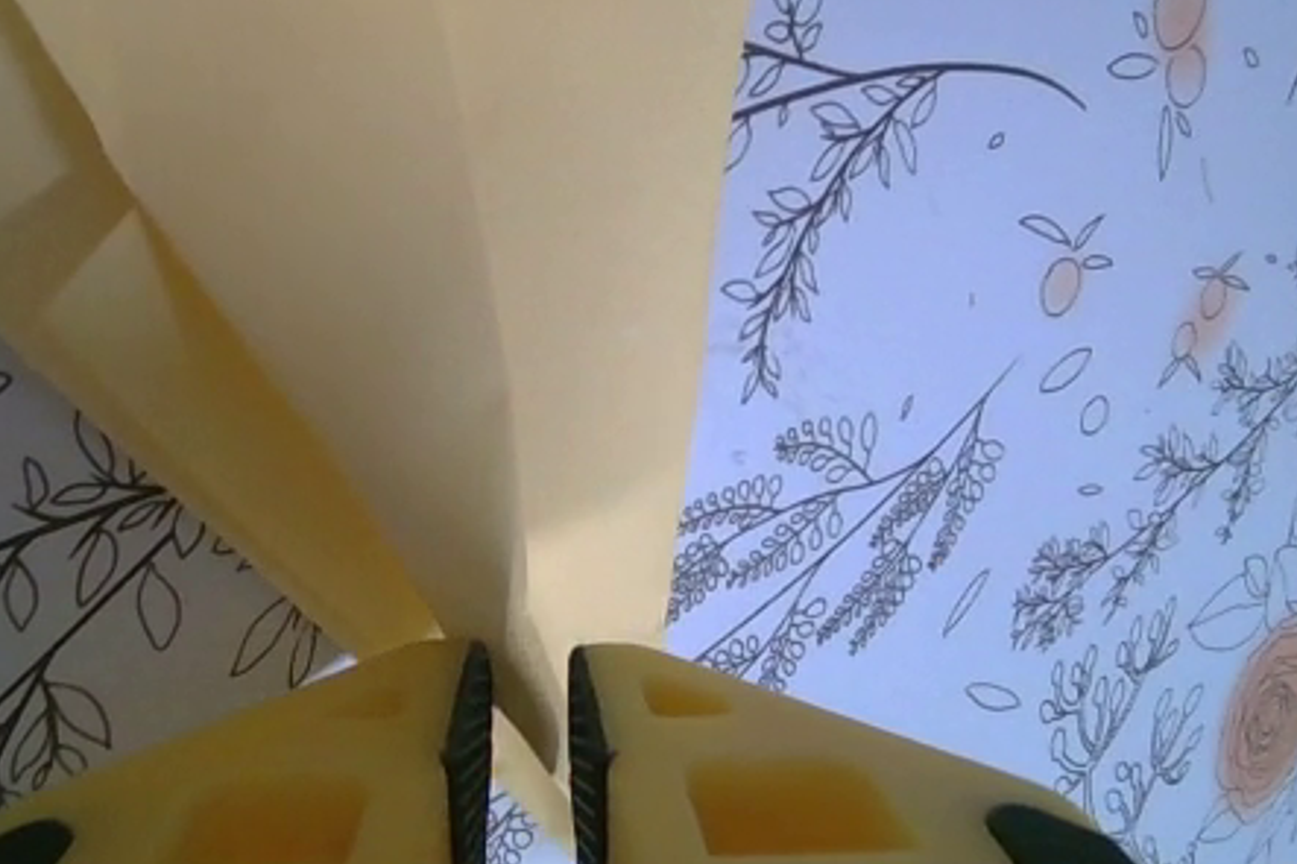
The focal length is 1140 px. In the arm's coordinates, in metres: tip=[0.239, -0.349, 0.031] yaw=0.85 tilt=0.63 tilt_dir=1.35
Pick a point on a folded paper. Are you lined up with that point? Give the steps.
Folded paper: at (294, 156)
Going straight down, the gripper lands at: (481, 656)
Offset right in the picture ≈ -0.013 m
Offset up in the picture ≈ 0.045 m
Picture right, in the arm's axes = (cos(yaw), sin(yaw)) = (cos(0.85), sin(0.85)) = (0.660, 0.751)
Picture up, in the arm's axes = (-sin(yaw), cos(yaw)) = (-0.751, 0.660)
Move = offset right · picture right + offset up · picture up = -0.013 · (0.660, 0.751) + 0.045 · (-0.751, 0.660) = (-0.042, 0.020) m
New position = tip + move = (0.239, -0.349) + (-0.042, 0.020) = (0.197, -0.329) m
Distance to move = √((-0.042)² + 0.020²) = 0.047 m
Lined up (within 0.02 m)? 0.047 ≥ 0.02, so no
